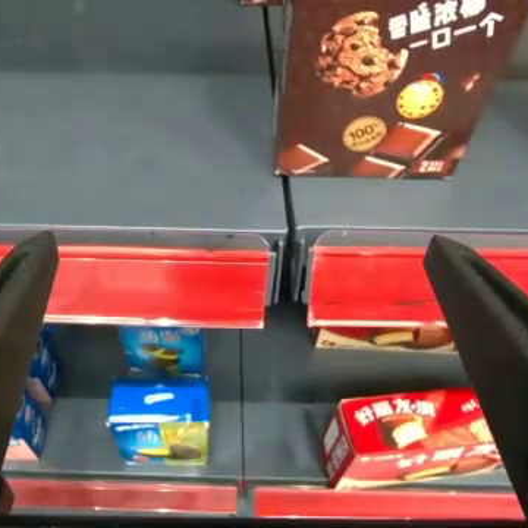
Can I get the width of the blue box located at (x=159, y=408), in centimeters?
9.4 cm
